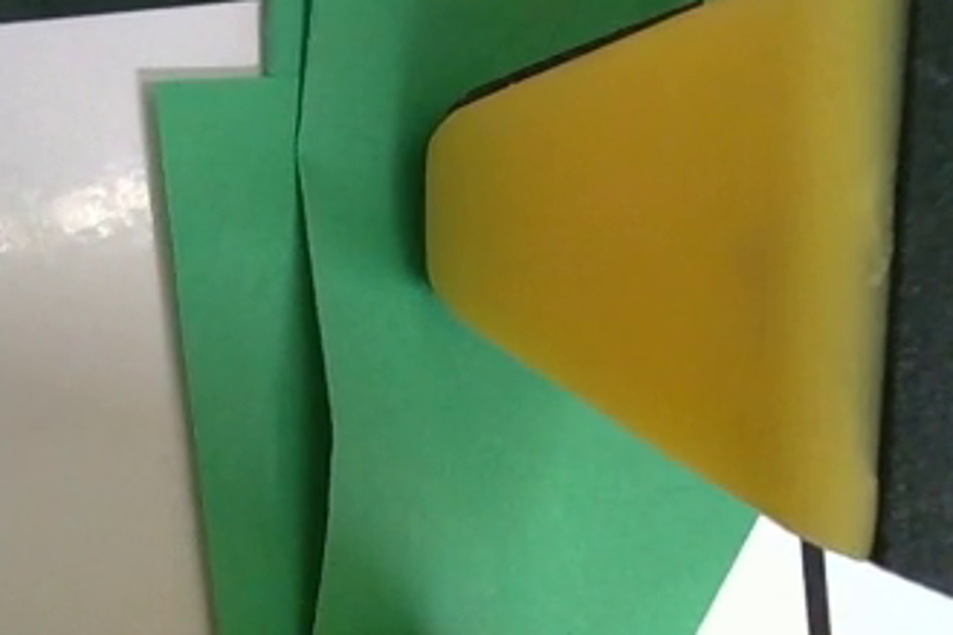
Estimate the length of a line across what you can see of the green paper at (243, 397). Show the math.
Actual span ≈ 1.0 cm
Edge pixels: (189, 402), (319, 390)
Span in pixels = sqrt((319 - 189)^2 + (402 - 390)^2) = 131 px
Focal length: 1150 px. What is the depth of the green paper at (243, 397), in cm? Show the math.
Distance from the camera = focal length * actual span / span in pixels = 1150 * 1.0 / 131 = 8.8 cm
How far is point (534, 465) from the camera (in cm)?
10.0
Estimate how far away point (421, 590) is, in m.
0.094
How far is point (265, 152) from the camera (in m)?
0.084
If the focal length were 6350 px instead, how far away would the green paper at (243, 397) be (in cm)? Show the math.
Distance from the camera = focal length * actual span / span in pixels = 6350 * 1.0 / 131 = 48.5 cm
